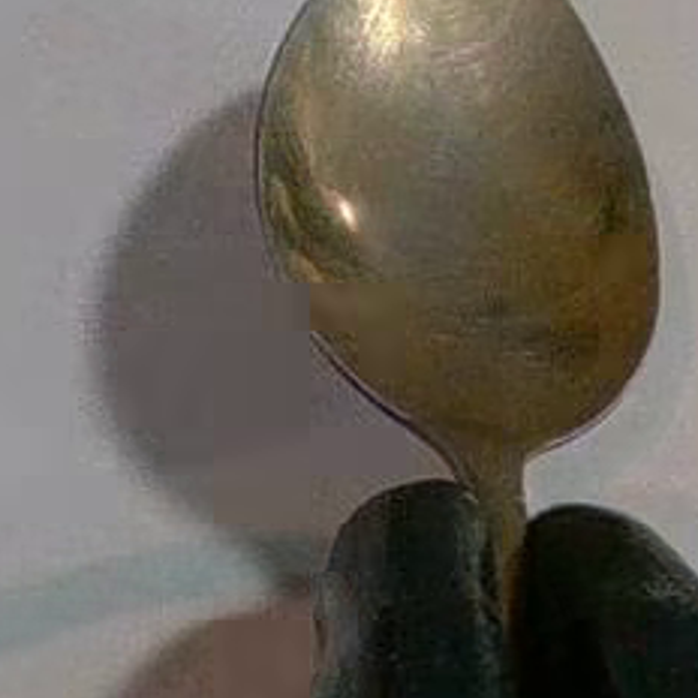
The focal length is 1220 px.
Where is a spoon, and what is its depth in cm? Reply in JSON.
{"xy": [464, 176], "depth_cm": 12.0}
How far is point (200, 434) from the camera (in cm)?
11.6
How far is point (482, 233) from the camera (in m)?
0.120
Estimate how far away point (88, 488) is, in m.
0.113
